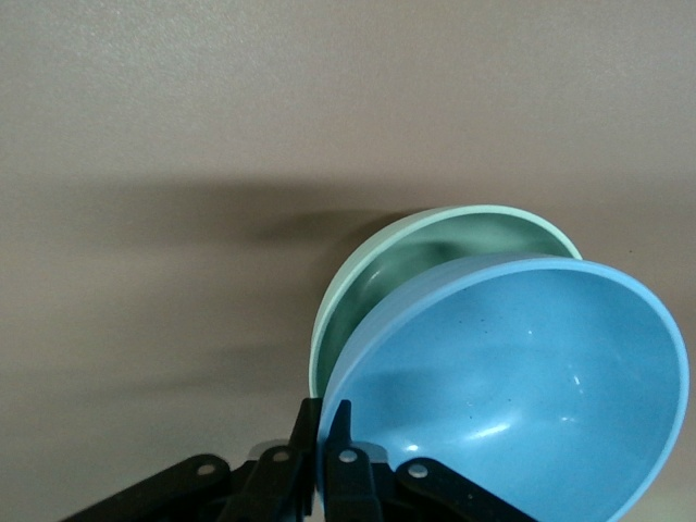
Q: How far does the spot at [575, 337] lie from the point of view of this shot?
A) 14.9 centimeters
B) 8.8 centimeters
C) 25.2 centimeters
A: A
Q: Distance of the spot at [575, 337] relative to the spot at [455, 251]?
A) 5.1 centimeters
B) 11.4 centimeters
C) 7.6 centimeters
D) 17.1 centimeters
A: C
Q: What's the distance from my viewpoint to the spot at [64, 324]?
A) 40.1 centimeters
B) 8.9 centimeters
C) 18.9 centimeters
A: C
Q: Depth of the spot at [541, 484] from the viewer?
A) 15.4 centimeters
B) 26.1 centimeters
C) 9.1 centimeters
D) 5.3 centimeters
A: A
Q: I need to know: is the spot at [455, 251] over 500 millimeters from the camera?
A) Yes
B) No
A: B
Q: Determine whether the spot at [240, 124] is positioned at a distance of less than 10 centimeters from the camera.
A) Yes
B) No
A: B
